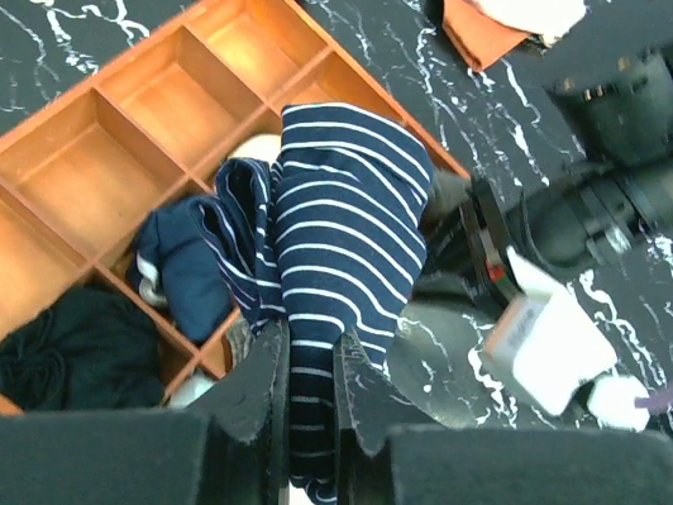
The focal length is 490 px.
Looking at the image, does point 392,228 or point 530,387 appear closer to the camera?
point 392,228

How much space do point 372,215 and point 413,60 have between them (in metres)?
0.406

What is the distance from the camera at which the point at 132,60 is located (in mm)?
335

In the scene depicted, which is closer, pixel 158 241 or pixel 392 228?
pixel 392 228

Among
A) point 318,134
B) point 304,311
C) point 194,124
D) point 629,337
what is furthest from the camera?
point 629,337

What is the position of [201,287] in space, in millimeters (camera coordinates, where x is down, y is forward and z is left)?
(22, 302, 83)

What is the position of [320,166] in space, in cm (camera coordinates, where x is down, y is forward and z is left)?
(-2.5, 14.7, 0.5)

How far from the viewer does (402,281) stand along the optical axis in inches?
5.90

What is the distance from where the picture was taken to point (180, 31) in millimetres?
358

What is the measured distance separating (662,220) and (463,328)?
7.99 inches

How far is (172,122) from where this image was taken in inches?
14.83

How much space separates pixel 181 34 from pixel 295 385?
1.068 ft

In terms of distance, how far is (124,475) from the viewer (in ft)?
0.101

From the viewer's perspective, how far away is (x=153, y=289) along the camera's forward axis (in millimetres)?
307

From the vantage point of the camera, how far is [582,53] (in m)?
0.221

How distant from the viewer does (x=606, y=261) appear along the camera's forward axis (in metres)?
0.273

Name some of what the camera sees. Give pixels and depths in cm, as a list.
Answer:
- black cloth (63,344): 27.5 cm
- underwear (340,205): 14.1 cm
- orange divided tray (68,167): 33.7 cm

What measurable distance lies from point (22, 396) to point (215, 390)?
0.781 ft
